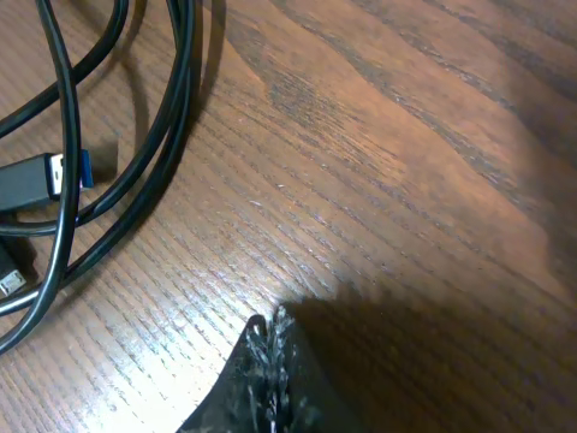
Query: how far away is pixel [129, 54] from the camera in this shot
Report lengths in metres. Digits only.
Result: 0.126
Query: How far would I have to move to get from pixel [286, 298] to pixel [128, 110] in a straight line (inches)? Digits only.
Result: 3.1
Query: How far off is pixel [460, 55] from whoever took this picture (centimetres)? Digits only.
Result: 10.3
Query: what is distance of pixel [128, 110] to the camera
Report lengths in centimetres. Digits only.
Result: 12.2
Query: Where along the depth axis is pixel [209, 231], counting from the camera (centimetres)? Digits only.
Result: 10.9
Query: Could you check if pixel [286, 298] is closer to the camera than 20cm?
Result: Yes
